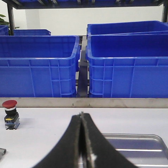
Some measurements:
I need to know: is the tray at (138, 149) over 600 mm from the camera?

Nope.

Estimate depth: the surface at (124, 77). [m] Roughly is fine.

0.56 m.

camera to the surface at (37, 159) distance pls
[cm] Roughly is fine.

38 cm.

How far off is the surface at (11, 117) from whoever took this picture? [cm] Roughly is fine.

46 cm.

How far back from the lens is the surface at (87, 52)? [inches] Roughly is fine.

23 in.

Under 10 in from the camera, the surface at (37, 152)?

Nope.

